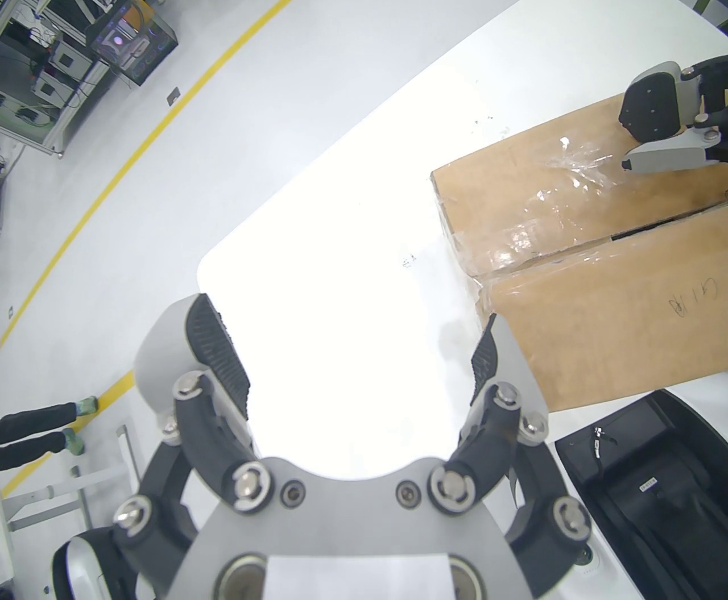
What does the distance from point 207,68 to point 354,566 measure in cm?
248.3

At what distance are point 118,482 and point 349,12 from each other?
2.948 metres

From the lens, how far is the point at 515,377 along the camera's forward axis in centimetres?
9.1

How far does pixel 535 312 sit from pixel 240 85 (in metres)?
2.030

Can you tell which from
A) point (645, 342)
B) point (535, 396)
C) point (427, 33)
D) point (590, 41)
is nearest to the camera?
point (535, 396)

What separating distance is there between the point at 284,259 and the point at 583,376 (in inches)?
18.44

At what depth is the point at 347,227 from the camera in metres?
0.483

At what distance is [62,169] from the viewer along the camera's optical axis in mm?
2291

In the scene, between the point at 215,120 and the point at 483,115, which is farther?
the point at 215,120

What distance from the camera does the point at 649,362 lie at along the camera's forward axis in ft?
0.617

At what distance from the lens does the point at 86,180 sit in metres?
2.068

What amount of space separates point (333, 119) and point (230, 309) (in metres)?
1.152

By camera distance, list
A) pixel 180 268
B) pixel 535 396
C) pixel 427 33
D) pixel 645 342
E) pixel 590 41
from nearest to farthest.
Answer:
pixel 535 396 < pixel 645 342 < pixel 590 41 < pixel 427 33 < pixel 180 268

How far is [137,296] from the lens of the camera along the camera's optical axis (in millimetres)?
1621

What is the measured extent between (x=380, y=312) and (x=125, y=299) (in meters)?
1.941

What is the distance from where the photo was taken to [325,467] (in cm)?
44.5

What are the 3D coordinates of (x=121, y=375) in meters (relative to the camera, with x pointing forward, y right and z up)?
(1.594, -1.433, -0.453)

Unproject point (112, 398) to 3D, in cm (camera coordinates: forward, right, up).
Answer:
(160.2, -151.0, -60.5)

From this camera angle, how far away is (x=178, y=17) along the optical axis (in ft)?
6.405

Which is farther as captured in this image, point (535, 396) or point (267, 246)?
point (267, 246)

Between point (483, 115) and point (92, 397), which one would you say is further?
point (92, 397)

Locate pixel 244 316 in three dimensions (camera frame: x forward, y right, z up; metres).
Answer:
(0.540, -0.220, -0.030)

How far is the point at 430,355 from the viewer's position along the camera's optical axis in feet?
1.340
